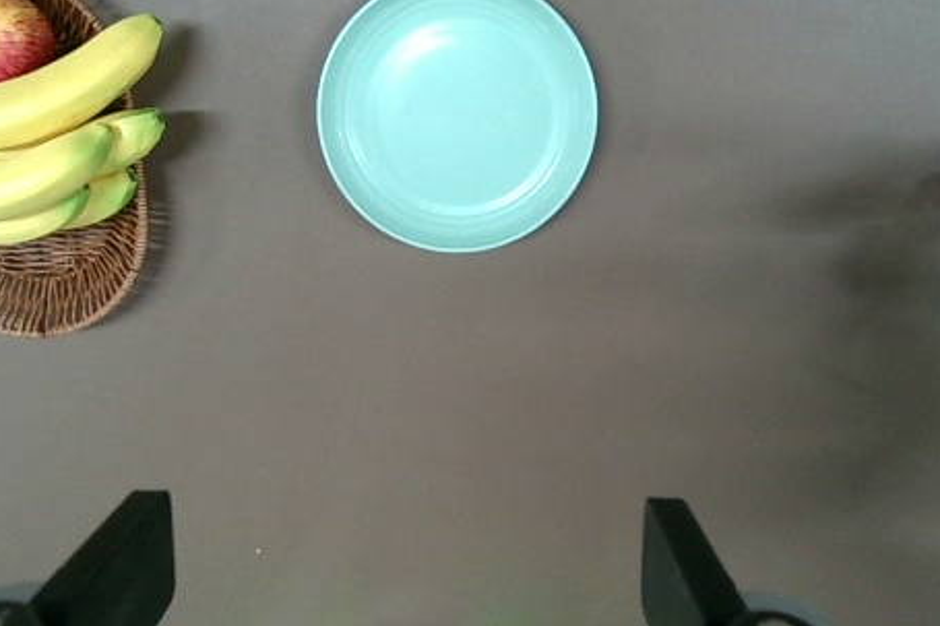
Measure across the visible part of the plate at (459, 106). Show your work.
Real size: about 19.8 cm
Opposite edges: (317, 111), (596, 111)
Apparent size = 596 - 317 = 279 px
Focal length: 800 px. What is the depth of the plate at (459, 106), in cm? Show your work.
Depth = focal length * real size / apparent size = 800 * 19.8 / 279 = 56.8 cm
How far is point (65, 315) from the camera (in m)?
0.62
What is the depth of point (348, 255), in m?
0.62
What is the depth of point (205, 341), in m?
0.65
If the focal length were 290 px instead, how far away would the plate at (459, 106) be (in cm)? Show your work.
Depth = focal length * real size / apparent size = 290 * 19.8 / 279 = 20.6 cm
